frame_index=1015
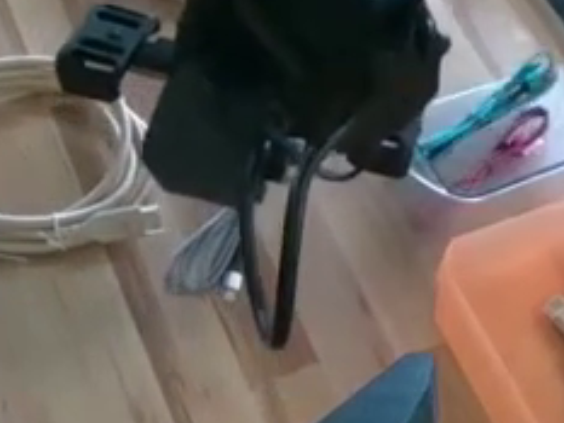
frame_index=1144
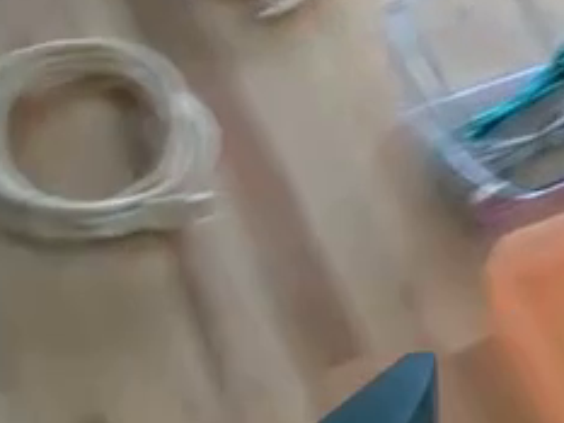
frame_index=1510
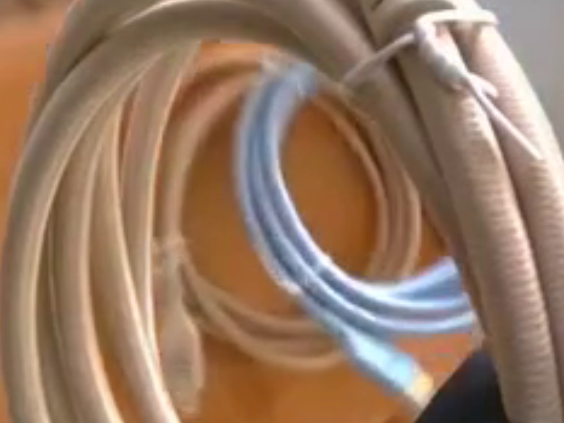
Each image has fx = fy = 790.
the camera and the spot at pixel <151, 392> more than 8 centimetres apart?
Yes.
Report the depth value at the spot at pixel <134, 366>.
16.7 centimetres.
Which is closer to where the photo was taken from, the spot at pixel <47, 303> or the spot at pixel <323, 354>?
The spot at pixel <47, 303>.
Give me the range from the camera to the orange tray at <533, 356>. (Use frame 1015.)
49.0 centimetres.
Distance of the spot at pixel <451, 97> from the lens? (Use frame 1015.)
60.7 centimetres.
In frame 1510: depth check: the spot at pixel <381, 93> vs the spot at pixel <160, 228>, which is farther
The spot at pixel <160, 228>.
